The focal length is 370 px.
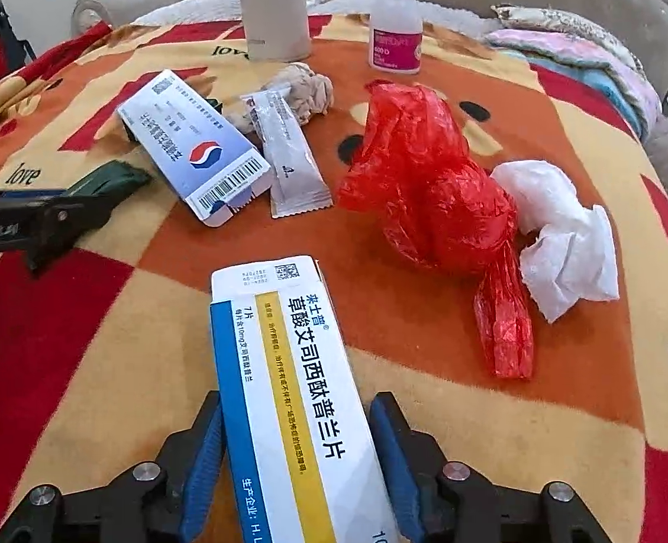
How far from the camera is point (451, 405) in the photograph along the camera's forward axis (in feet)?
0.399

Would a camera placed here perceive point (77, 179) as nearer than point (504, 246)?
No

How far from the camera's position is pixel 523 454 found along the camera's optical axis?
4.22 inches

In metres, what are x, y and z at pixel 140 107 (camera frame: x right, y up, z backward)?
(-0.120, 0.110, -0.196)

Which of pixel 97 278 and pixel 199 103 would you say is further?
pixel 199 103

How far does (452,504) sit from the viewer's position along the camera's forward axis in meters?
0.067

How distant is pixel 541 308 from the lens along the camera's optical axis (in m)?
0.134

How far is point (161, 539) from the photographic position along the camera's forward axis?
0.054 m

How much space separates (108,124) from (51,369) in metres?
0.236

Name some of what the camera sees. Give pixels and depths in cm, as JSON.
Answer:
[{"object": "white tissue", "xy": [563, 245], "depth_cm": 13.0}, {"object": "crumpled brown paper", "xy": [306, 88], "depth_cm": 20.9}, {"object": "red plastic bag", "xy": [439, 203], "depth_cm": 13.2}, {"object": "silver sachet", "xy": [291, 162], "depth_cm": 18.2}]

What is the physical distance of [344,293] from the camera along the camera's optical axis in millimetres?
152

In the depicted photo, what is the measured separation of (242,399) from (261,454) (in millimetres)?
18

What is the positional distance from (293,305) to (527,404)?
97 mm

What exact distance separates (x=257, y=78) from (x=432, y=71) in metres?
0.165

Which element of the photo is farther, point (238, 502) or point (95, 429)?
point (95, 429)

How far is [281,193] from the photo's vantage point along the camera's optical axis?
183mm

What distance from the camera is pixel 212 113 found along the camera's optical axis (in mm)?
187

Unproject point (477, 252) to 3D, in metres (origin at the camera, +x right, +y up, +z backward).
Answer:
(0.055, 0.008, -0.133)
